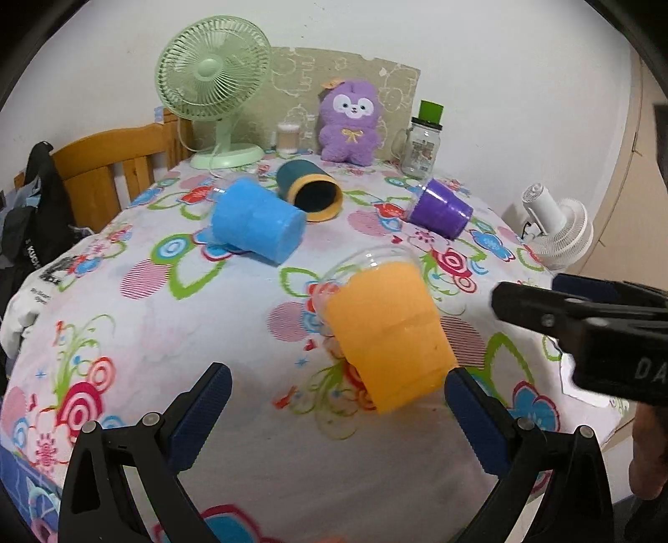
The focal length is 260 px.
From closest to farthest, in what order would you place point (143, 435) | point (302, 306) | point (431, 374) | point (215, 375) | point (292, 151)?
1. point (143, 435)
2. point (215, 375)
3. point (431, 374)
4. point (302, 306)
5. point (292, 151)

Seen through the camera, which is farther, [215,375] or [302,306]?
[302,306]

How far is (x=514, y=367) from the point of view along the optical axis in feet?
0.593

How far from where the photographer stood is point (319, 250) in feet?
0.867

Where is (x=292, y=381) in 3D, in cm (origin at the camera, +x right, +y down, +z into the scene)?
(-2.8, 5.8, 15.7)

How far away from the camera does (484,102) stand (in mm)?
501

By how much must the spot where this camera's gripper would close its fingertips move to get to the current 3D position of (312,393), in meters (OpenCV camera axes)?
(-0.014, 0.029, 0.022)

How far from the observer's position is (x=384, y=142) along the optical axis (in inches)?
23.56

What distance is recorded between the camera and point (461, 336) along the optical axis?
0.662ft

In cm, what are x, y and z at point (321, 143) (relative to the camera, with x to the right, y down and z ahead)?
(-3.3, -33.9, 51.9)

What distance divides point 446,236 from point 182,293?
0.327 meters

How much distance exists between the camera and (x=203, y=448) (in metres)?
0.113

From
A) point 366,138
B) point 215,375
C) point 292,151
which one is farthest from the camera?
point 292,151

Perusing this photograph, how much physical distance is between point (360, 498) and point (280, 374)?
0.305ft

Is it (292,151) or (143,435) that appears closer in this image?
(143,435)

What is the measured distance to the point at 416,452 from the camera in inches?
5.07

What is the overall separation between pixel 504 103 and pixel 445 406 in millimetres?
852

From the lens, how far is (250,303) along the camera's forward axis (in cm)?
20.0

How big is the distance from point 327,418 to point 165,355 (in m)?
0.122

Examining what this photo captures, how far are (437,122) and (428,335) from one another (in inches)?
21.01

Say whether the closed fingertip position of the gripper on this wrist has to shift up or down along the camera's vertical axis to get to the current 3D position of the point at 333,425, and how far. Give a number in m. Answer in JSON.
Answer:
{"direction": "down", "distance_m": 0.045}

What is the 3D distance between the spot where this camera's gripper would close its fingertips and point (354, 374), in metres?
0.043

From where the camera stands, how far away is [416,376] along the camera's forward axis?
122mm

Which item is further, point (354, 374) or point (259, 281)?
point (259, 281)

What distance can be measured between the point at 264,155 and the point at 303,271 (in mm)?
439

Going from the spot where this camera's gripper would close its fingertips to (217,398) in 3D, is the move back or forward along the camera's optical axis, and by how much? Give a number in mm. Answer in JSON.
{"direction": "back", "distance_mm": 38}

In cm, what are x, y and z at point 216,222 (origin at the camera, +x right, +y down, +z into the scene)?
(-10.9, -6.3, 20.9)
